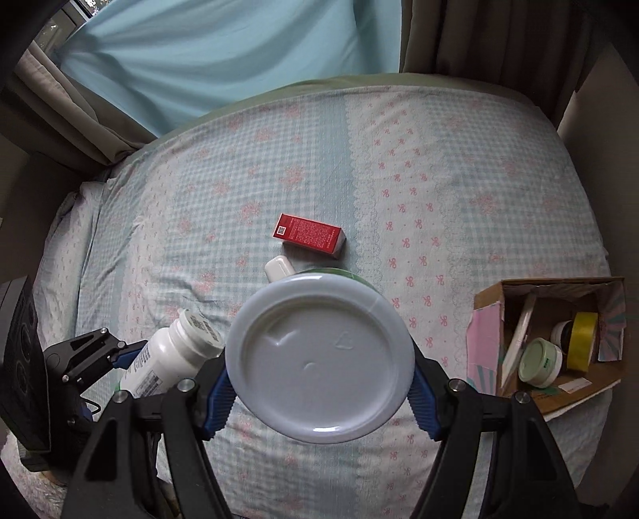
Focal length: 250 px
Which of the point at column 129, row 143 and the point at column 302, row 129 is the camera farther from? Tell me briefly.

The point at column 129, row 143 is more distant.

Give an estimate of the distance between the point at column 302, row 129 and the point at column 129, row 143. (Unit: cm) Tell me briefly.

My estimate is 81.3 cm.

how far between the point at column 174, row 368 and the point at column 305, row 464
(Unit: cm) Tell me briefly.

The distance is about 31.2 cm.

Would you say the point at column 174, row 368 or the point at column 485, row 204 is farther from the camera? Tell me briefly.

The point at column 485, row 204 sits farther back.

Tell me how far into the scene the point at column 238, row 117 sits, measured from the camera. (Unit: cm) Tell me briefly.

Close to 51.9 cm.

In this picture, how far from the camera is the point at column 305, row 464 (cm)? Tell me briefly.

Close to 30.4 cm.

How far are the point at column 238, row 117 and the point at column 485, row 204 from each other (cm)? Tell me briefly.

It's about 60.1 cm.

